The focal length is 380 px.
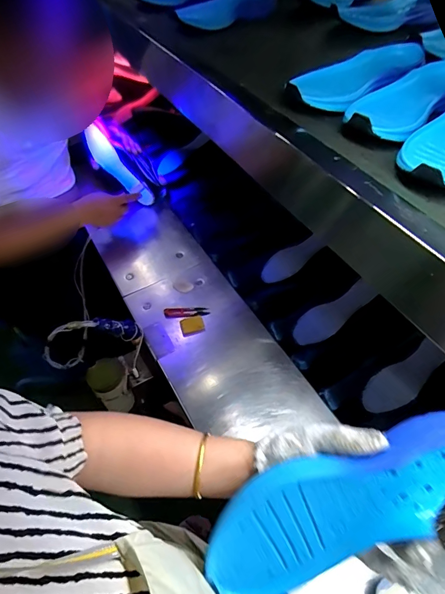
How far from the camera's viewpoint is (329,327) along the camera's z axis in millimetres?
852

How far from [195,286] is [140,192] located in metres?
0.316

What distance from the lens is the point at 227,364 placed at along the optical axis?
78.2 cm

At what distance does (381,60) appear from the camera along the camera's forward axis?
60.7 cm

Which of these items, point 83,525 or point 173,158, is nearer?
point 83,525

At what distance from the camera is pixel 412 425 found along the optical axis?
309 mm

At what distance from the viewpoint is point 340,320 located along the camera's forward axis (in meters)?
0.850

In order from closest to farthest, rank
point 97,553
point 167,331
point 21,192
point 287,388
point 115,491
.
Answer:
point 97,553, point 115,491, point 287,388, point 167,331, point 21,192

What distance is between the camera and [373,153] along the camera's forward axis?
1.649 ft

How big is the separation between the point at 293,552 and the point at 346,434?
114 mm

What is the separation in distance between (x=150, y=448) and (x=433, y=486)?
0.819ft

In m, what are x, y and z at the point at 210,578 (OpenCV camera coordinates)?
(-0.010, 0.237, 0.310)

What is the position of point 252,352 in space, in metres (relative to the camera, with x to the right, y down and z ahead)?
(0.063, 0.119, 0.797)

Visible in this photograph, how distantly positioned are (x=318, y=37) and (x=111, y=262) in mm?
741

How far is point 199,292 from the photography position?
907 millimetres

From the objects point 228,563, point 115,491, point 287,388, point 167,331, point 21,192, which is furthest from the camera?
point 21,192

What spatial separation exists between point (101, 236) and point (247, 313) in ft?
1.533

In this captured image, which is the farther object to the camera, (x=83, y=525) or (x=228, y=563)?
(x=228, y=563)

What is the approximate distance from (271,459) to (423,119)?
0.485 m

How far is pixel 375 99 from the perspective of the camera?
56.2 cm

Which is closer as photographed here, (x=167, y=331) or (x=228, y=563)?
(x=228, y=563)

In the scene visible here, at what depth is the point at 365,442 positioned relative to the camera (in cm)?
30.1

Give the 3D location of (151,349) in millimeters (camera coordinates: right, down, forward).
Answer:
(-154, 116, 812)
